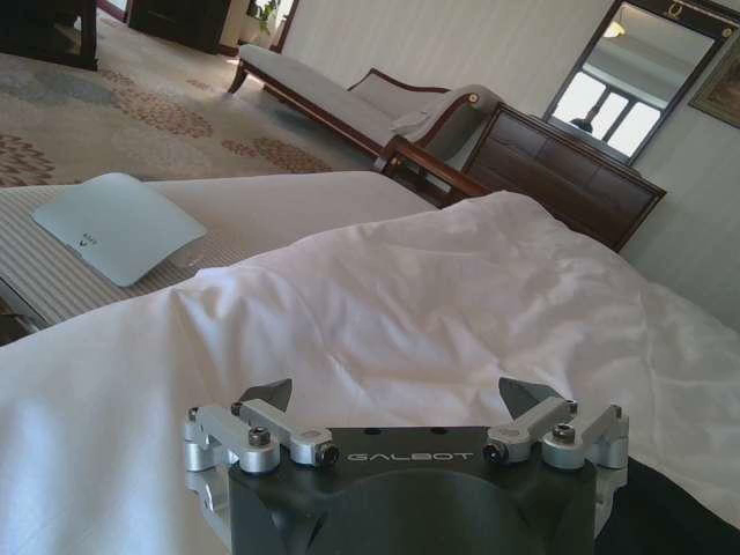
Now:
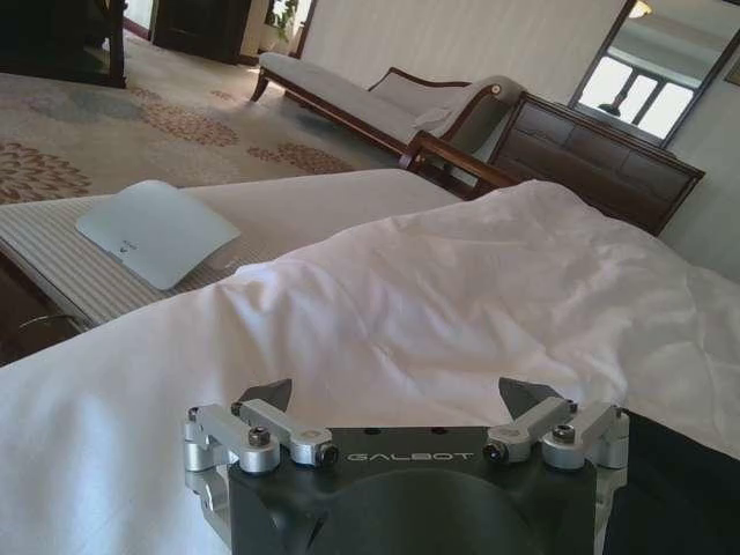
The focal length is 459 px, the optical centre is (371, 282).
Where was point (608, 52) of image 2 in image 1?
[583, 68]
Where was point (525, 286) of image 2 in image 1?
[485, 297]
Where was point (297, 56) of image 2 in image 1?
[278, 50]
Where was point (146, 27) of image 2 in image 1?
[122, 8]
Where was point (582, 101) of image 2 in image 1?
[555, 114]
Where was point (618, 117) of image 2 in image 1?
[589, 133]
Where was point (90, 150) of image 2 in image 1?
[56, 134]
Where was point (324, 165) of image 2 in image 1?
[299, 163]
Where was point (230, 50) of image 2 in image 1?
[209, 38]
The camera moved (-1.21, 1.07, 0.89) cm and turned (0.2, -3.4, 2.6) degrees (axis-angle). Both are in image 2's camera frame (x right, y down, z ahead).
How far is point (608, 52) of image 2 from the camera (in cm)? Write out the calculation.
Match in image 1: (583, 68)
Lens distortion: small
With the camera's turn undone = (583, 68) rotated by (-0.2, 3.4, -2.6) degrees = (606, 53)
Shift in x = 606 - 608 = -2 px, too small to triangulate
Estimated depth ≈ 285.6 cm
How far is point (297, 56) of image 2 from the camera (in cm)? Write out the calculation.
Match in image 1: (278, 50)
Lens distortion: small
With the camera's turn undone = (278, 50) rotated by (-0.2, 3.4, -2.6) degrees = (296, 58)
Shift in y = 58 - 56 = 2 px, too small to triangulate
Estimated depth ≈ 392.8 cm
